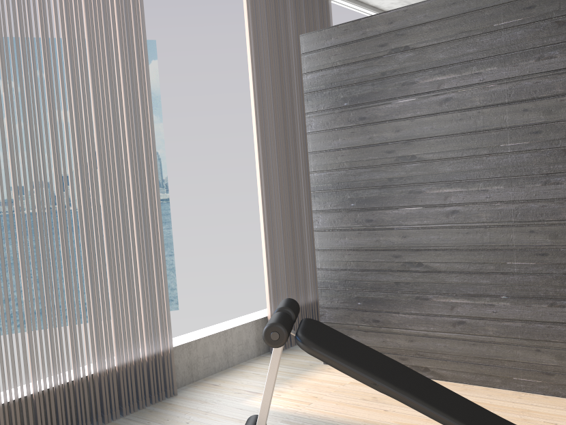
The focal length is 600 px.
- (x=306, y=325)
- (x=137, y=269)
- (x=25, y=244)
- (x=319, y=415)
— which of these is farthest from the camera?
(x=137, y=269)

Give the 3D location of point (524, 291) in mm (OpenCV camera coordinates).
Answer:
(1258, 412, 3166)

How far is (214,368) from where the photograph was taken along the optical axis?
12.9 ft

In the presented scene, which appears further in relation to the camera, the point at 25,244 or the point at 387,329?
the point at 387,329

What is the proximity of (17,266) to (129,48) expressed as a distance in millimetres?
1360

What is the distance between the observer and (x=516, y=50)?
3.11m

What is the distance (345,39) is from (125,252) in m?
1.82

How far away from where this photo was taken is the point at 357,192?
3726 mm

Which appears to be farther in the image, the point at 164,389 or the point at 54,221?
the point at 164,389

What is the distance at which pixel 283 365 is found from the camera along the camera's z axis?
3997 mm

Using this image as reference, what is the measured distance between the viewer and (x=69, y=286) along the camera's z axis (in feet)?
9.95

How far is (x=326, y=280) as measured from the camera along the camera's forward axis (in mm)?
3910

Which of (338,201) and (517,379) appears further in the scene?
(338,201)

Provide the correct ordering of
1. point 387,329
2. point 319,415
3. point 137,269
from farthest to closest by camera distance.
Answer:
point 387,329
point 137,269
point 319,415

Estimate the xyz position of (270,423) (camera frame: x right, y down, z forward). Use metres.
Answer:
(-0.06, 1.06, 3.01)

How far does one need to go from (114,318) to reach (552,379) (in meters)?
2.31

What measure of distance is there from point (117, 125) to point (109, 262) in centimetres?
75

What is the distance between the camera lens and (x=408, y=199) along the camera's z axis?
352 cm

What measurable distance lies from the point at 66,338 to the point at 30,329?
0.67ft

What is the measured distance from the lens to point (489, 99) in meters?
3.21

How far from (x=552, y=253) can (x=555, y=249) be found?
0.03 m

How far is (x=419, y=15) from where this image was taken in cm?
341

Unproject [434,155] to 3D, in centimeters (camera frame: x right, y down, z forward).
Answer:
(85, -32, 341)
